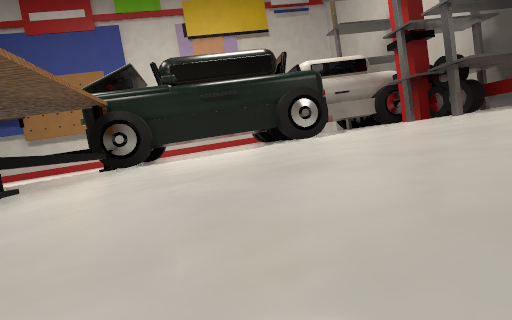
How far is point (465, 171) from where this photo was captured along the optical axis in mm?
437

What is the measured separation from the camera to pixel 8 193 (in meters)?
1.61

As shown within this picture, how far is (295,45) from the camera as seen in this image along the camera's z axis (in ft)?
30.68

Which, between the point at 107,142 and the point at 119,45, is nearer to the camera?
the point at 107,142

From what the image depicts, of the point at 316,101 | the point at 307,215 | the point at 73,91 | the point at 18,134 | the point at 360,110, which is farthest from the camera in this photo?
the point at 18,134

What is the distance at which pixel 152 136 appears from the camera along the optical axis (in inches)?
151.52

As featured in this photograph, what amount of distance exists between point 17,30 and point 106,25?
2.21m

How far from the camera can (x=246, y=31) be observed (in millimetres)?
8845

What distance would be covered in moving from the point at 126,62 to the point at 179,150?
286.5 cm

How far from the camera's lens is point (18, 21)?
7.79m

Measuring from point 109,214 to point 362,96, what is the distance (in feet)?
16.89

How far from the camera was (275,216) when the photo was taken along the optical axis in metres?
0.35

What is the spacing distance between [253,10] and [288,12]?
1.16 meters

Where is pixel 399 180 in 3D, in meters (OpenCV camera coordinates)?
(0.214, 0.031, 0.447)

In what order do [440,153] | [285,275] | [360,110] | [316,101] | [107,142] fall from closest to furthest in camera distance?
1. [285,275]
2. [440,153]
3. [107,142]
4. [316,101]
5. [360,110]

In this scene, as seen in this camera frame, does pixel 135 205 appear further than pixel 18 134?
No

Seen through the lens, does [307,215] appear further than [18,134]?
No

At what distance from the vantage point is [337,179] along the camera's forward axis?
0.54 metres

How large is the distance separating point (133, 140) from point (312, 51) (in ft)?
24.32

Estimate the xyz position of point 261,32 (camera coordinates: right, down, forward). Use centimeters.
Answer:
(16.4, -380.2, 893.1)

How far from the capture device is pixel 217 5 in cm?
867.9

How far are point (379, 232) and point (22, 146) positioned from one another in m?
10.05

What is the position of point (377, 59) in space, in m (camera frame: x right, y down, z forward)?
(2.437, -2.016, 6.008)
